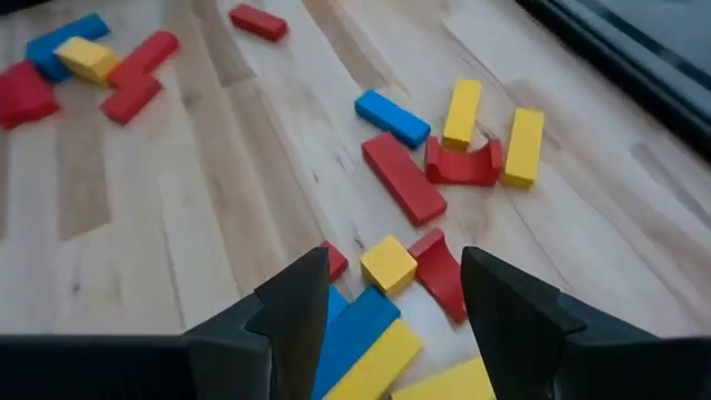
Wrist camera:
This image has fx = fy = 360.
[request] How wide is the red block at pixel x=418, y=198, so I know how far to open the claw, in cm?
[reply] roughly 3.1 cm
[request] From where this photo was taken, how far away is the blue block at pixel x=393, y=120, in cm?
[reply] roughly 33.4 cm
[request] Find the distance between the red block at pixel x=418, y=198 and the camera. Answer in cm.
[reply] roughly 29.4 cm
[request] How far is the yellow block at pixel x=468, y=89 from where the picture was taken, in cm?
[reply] roughly 34.7 cm
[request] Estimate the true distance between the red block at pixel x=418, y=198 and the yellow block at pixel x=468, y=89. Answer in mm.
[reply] roughly 131 mm
